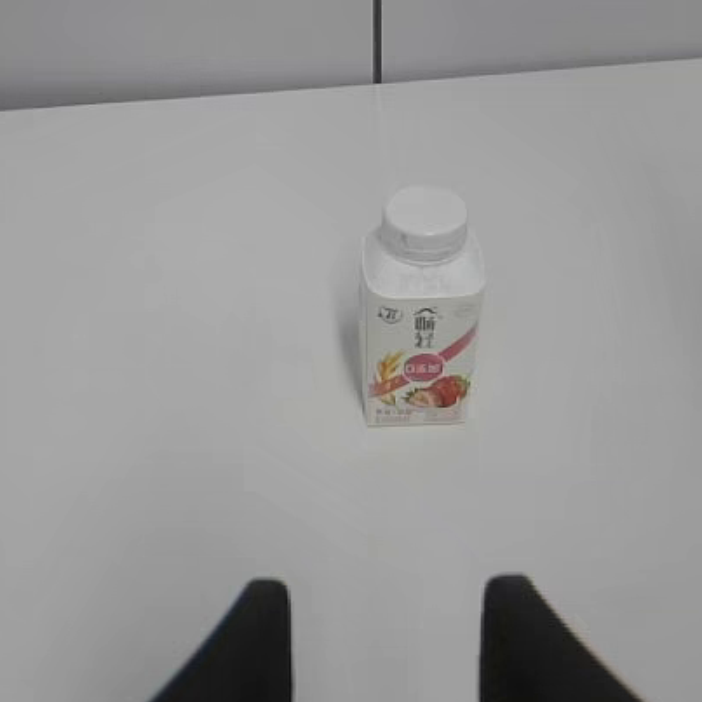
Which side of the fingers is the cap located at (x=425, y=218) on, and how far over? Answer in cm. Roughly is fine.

Right 2 cm.

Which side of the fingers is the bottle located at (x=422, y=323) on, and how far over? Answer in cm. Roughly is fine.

Right 2 cm.

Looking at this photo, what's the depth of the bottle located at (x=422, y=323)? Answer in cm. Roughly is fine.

39 cm.

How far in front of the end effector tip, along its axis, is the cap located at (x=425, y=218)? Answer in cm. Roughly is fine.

27 cm.

